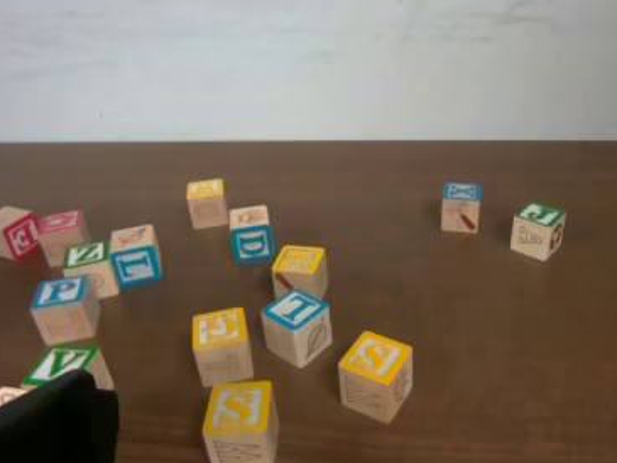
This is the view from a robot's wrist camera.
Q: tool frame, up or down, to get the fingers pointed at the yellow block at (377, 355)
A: down
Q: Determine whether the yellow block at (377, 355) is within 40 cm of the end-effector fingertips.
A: yes
